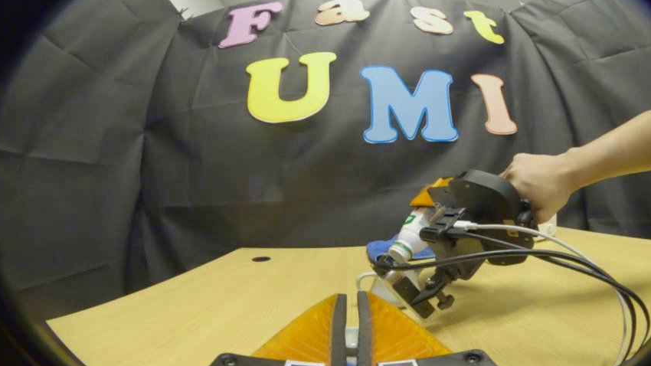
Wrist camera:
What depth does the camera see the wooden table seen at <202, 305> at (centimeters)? About 38.9 cm.
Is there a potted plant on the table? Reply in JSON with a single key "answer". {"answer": "no"}
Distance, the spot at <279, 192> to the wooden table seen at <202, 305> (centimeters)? About 53.1 cm.
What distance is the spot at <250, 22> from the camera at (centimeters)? About 89.0 cm.
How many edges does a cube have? A cube has 12 edges.
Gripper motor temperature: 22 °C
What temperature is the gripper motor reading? 22 °C
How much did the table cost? The photo can't show what the table cost, so I can't tell.
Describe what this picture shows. A hand holds a black gripper device with cables over a light wooden table, with another orange-fingered gripper in the foreground and colourful letters on a dark cloth backdrop.
